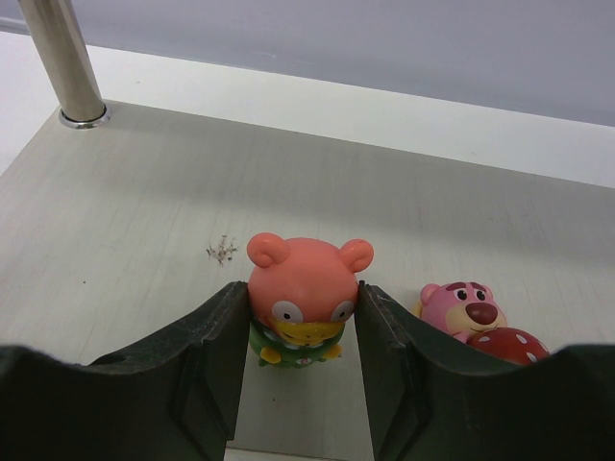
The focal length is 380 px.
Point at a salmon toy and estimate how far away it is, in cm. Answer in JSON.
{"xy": [302, 285], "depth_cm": 12.7}
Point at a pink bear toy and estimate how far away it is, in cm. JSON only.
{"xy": [462, 309], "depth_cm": 15.6}
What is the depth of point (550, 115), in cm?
46.9
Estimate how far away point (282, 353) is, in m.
0.144
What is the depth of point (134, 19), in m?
0.407
